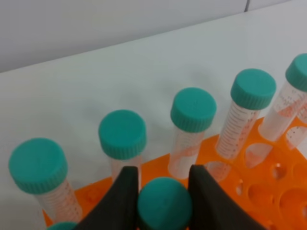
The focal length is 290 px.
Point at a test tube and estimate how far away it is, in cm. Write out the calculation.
Position in the image: (164, 204)
Opposite edges: (138, 203), (191, 203)
Span in the image = 191 - 138 = 53 px
Physical span ≈ 1.9 cm
Distance from the camera = focal length × physical span / span in the image = 290 × 1.9 / 53 = 10.4 cm
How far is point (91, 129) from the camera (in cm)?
26.9
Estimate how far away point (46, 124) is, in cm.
27.0
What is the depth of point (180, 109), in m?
0.132
